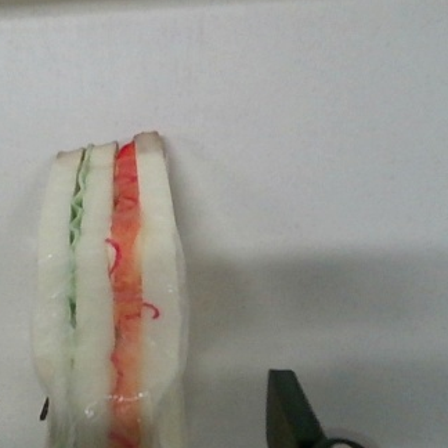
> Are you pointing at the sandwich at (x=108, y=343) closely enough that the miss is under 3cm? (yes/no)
Yes.
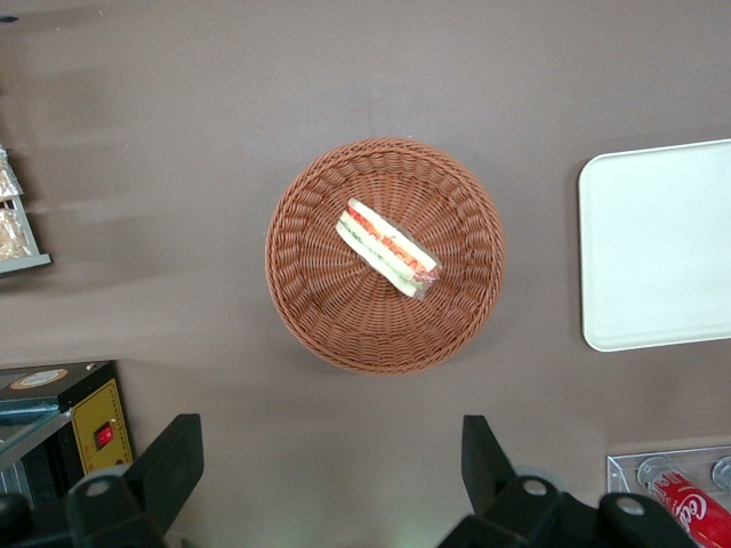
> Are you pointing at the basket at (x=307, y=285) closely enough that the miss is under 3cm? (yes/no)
No.
